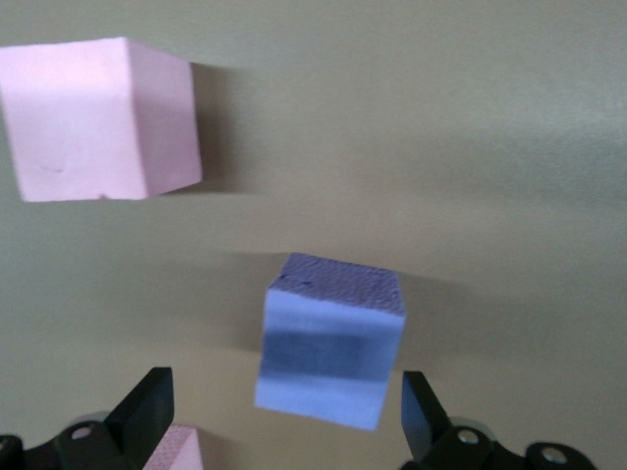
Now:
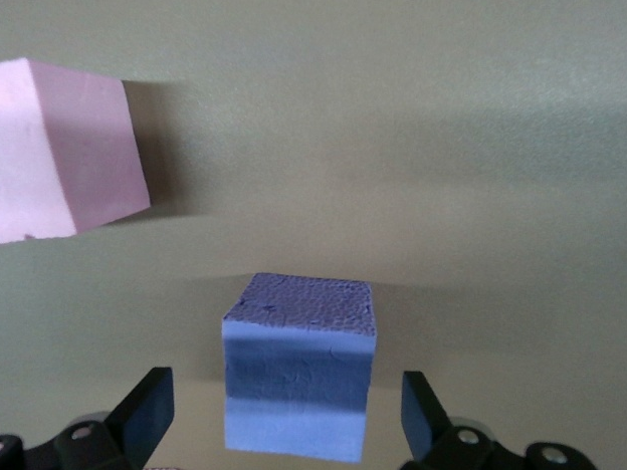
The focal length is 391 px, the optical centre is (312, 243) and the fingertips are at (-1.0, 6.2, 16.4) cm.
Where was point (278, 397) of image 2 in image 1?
[309, 364]
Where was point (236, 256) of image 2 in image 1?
[275, 235]
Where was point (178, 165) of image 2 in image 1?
[231, 145]
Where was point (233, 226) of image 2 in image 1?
[275, 207]
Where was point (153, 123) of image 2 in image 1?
[213, 104]
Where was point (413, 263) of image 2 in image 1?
[438, 258]
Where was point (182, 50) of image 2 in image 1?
[249, 40]
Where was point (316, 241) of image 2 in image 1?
[350, 229]
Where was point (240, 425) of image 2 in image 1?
[271, 386]
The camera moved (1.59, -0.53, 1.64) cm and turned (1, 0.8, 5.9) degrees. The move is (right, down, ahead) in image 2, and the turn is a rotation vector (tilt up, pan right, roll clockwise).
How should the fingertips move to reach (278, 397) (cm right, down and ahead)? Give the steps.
In image 1: (309, 364)
Lens distortion: small
Without the rotation = (309, 364) rotated by (-1, -0.8, -5.9) degrees = (316, 371)
Shift in x = 316 - 278 = 38 px
Pixels from centre = 316 - 312 = 4 px
Depth = (focal length * move right - pixels from centre * move ahead) / shift = (391 * 1.59 - 4 * 1.64) / 38 = (621.69 - 6.56) / 38 = 615.13 / 38 = 16.2 cm
Right of the camera = (x - centre x) * depth / focal length = (278 - 312) * 16.2 / 391 = -1.4 cm
Down from the camera = (y - centre y) * depth / focal length = (397 - 243) * 16.2 / 391 = 6.4 cm
From the fingertips = (right, down, depth) - fingertips = (-1.4, 6.4, 16.2) - (-1.0, 6.2, 16.4) = (-0.4, 0.2, -0.2) cm
Between the fingers? yes
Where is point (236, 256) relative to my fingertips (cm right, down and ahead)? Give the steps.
In image 1: (275, 235)
Lens distortion: small
Without the rotation = (275, 235) rotated by (-1, -0.8, -5.9) degrees = (269, 246)
Shift in x = 269 - 236 = 33 px
Pixels from centre = 269 - 312 = -43 px
Depth = (focal length * move right - pixels from centre * move ahead) / shift = (391 * 1.59 - (-43) * 1.64) / 33 = (621.69 - (-70.52)) / 33 = 692.21 / 33 = 21.0 cm
Right of the camera = (x - centre x) * depth / focal length = (236 - 312) * 21.0 / 391 = -4.1 cm
Down from the camera = (y - centre y) * depth / focal length = (256 - 243) * 21.0 / 391 = 0.7 cm
From the fingertips = (right, down, depth) - fingertips = (-4.1, 0.7, 21.0) - (-1.0, 6.2, 16.4) = (-3.1, -5.5, 4.6) cm
Between the fingers? no
